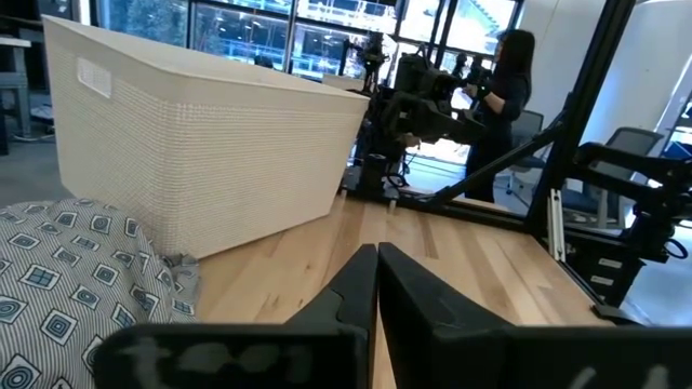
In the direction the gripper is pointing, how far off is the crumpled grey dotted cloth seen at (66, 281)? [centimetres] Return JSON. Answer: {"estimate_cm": 10.0}
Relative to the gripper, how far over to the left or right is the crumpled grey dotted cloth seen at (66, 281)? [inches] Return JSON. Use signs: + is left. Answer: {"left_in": 7.8}
